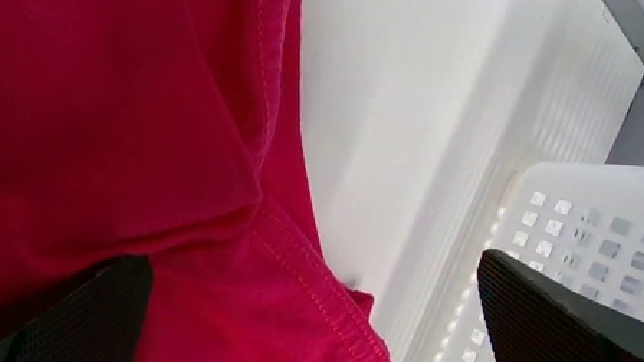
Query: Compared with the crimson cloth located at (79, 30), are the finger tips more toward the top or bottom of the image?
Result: The finger tips are nearer the bottom of the image than the crimson cloth located at (79, 30).
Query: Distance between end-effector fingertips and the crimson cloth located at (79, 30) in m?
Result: The crimson cloth located at (79, 30) lies roughly 0.077 m from the fingertips.
